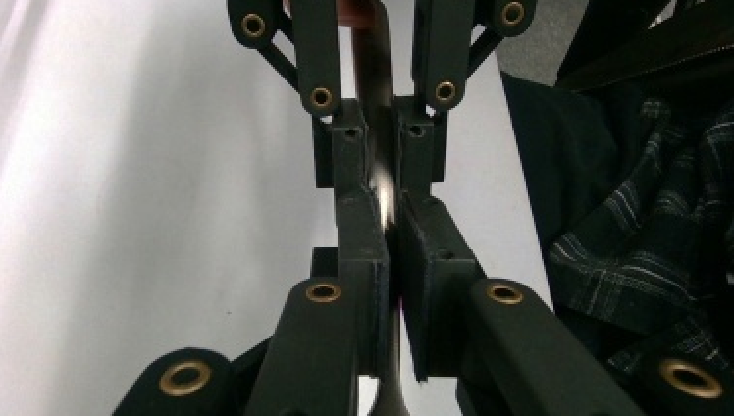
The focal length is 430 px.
### Next: pixel (212, 148) or pixel (703, 36), which is closer to the camera? Answer in a sentence.
Out of pixel (212, 148) and pixel (703, 36), closest to the camera is pixel (212, 148).

### What's the difference between how far pixel (564, 4) is and how far pixel (364, 73) is from the camera? Answer in a sentence.
Along the optical axis, pixel (564, 4) is offset behind pixel (364, 73) by 1099mm.

### Please identify which of pixel (36, 34) and pixel (689, 218) is nearest the camera. Answer in a sentence.
Of the two, pixel (36, 34) and pixel (689, 218), the one nearest the camera is pixel (36, 34).

### Tell me the distance between pixel (473, 240) and pixel (364, 73). Tell me briefly.
Straight-line distance, pixel (473, 240) to pixel (364, 73): 98mm.

### Please determine how far apart pixel (36, 34) and pixel (212, 148) are. Answer in a sentence.
The estimated distance from pixel (212, 148) to pixel (36, 34) is 112mm.

### Pixel (473, 240) — depth? Answer in a sentence.
The camera sees pixel (473, 240) at a depth of 186mm.

